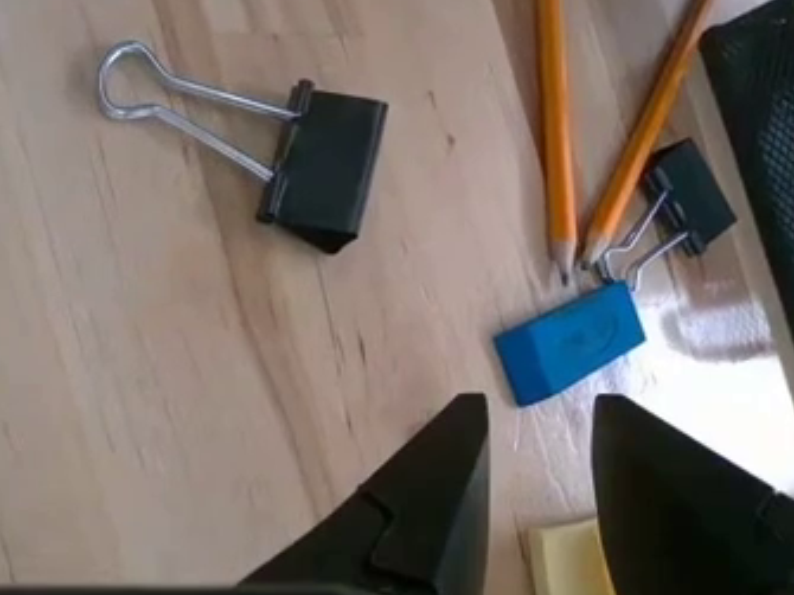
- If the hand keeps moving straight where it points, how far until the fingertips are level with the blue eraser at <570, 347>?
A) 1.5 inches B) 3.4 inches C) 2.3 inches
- B
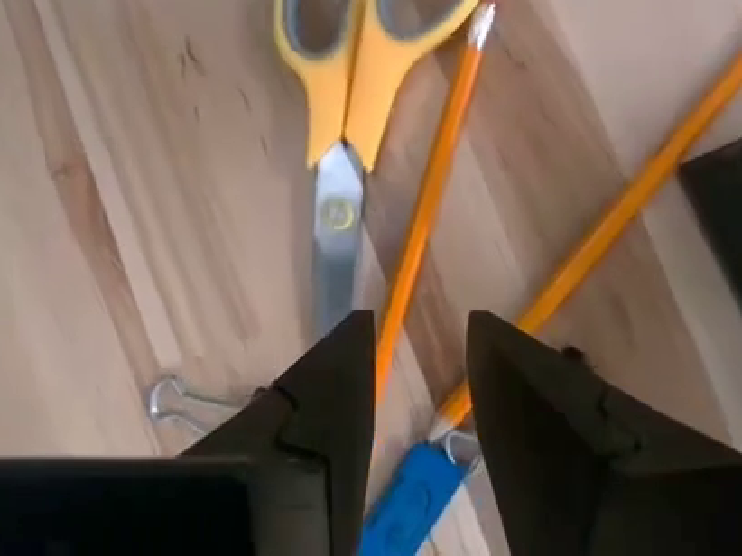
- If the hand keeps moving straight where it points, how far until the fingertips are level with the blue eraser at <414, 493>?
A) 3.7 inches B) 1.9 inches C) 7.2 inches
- B
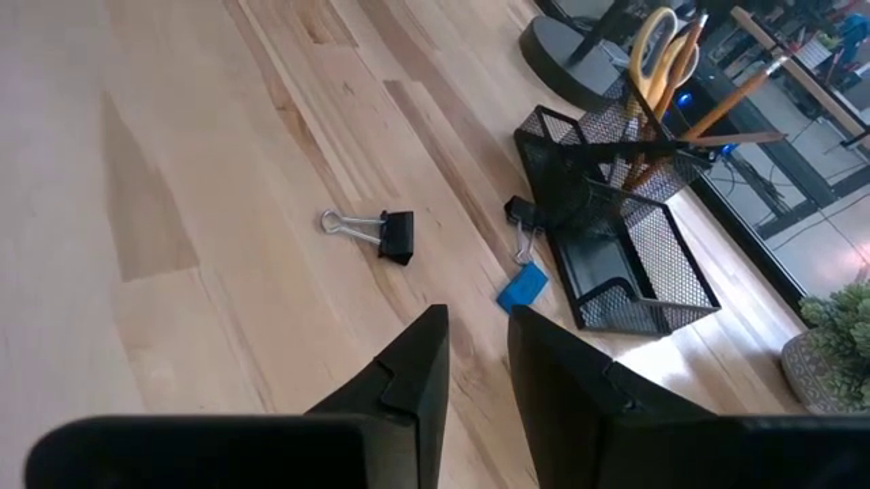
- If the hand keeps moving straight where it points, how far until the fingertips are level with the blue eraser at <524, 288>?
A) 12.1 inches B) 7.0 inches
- B
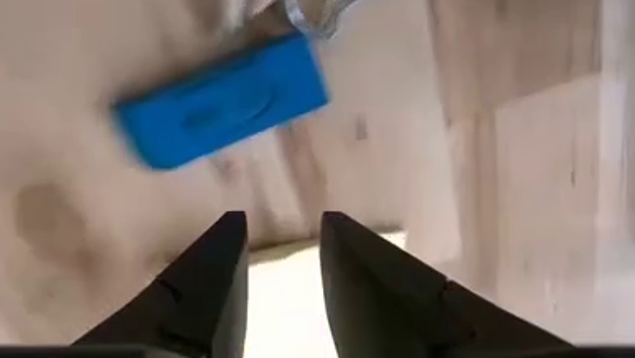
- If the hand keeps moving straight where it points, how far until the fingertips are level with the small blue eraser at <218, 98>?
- 0.9 inches
